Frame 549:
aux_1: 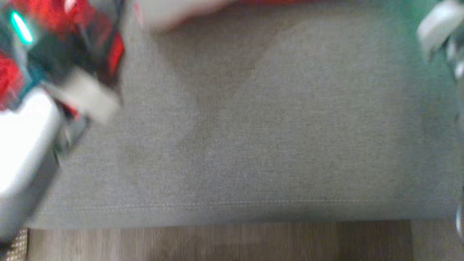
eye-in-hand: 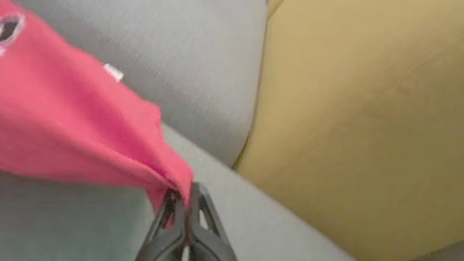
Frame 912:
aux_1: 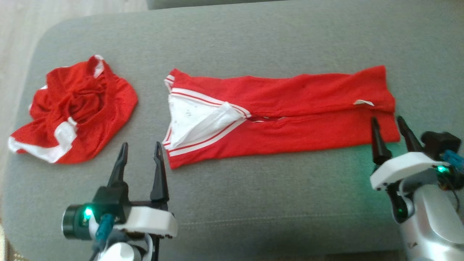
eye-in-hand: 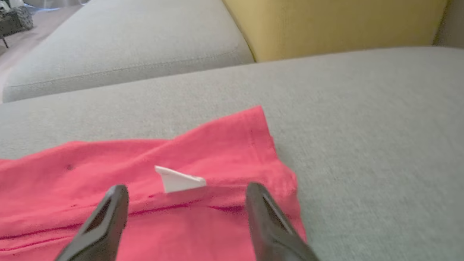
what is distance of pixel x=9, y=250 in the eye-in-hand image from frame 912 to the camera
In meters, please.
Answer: Looks like 0.169 metres.
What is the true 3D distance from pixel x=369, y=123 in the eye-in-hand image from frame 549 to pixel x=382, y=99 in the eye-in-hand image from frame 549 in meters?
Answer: I get 0.031 metres.
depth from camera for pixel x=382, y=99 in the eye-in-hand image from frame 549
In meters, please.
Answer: It's roughly 0.376 metres from the lens.
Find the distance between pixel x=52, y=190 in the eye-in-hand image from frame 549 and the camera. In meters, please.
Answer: Roughly 0.176 metres from the viewpoint.
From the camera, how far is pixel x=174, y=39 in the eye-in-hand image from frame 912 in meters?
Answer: Around 0.648 metres.
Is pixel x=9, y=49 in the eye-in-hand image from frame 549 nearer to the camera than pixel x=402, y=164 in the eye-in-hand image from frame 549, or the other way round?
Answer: Pixel x=9, y=49 in the eye-in-hand image from frame 549, I think.
